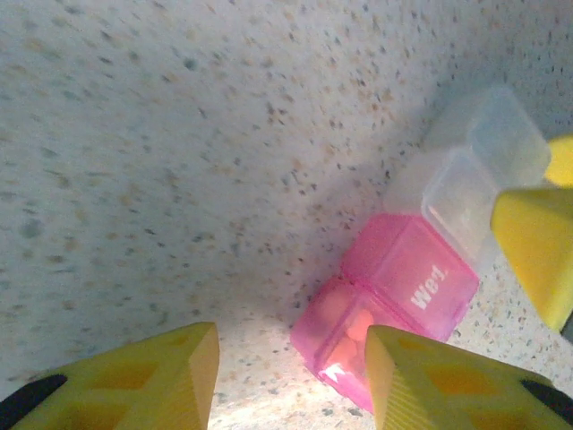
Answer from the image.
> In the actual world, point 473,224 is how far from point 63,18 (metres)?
Approx. 0.135 m.
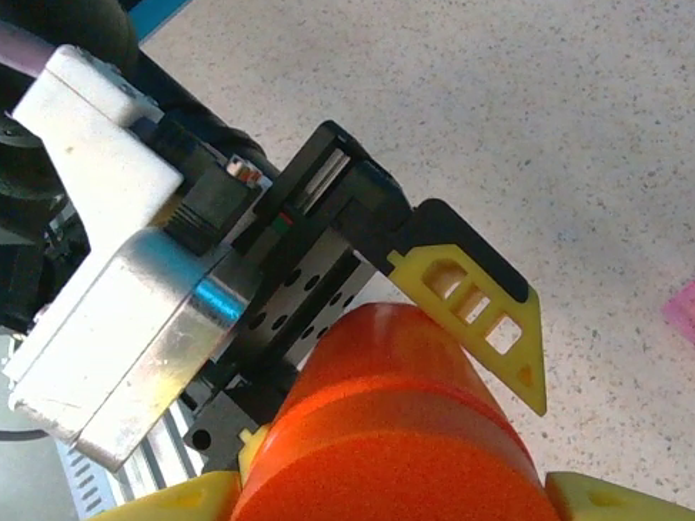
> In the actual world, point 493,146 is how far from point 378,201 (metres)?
Approx. 0.302 m.
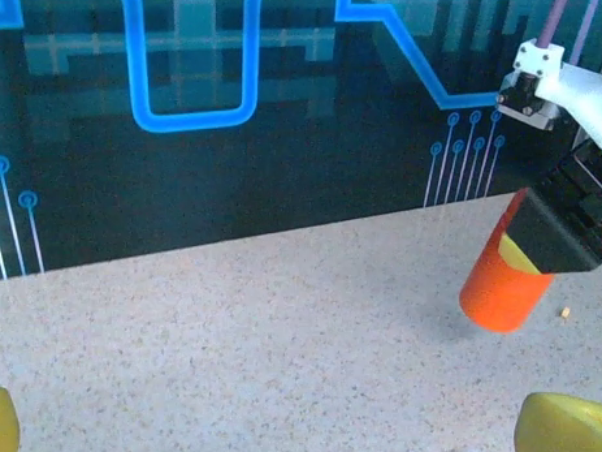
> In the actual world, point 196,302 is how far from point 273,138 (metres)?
Approx. 0.203 m.
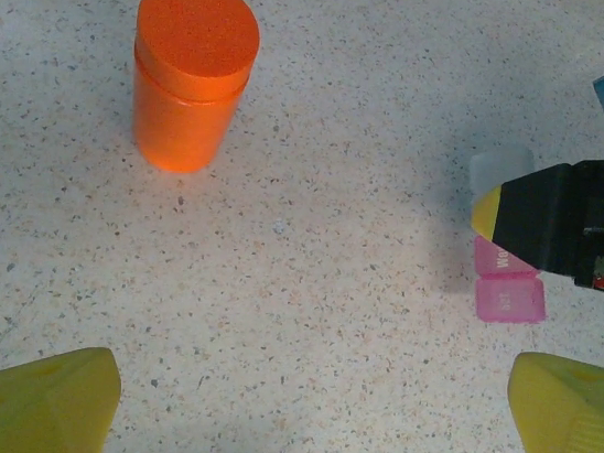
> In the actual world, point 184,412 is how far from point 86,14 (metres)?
Approx. 0.253 m.
